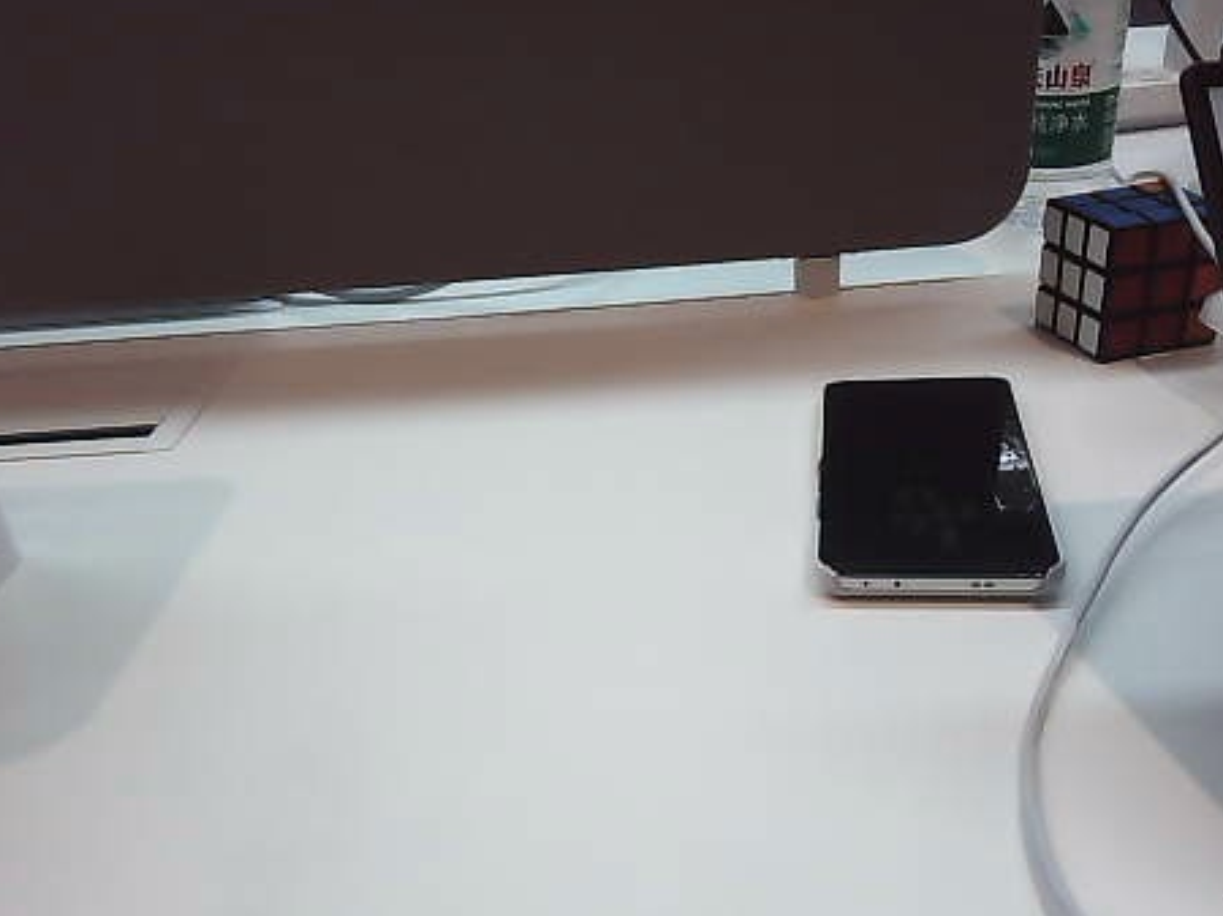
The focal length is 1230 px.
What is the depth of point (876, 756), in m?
0.337
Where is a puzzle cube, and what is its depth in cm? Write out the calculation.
Location: (1126, 267)
Opposite edges: (1107, 189), (1135, 358)
Size in the image = √((1135 - 1107)² + (358 - 189)²) = 171 px
True size ≈ 7.4 cm
Distance from the camera = focal length × true size / size in the image = 1230 × 7.4 / 171 = 53.2 cm
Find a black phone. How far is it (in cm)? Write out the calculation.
Location: (936, 485)
Opposite edges: (816, 487), (1042, 487)
Size in the image = 1042 - 816 = 226 px
True size ≈ 7.8 cm
Distance from the camera = focal length × true size / size in the image = 1230 × 7.8 / 226 = 42.5 cm
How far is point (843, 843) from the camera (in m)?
0.311
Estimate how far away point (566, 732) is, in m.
0.358
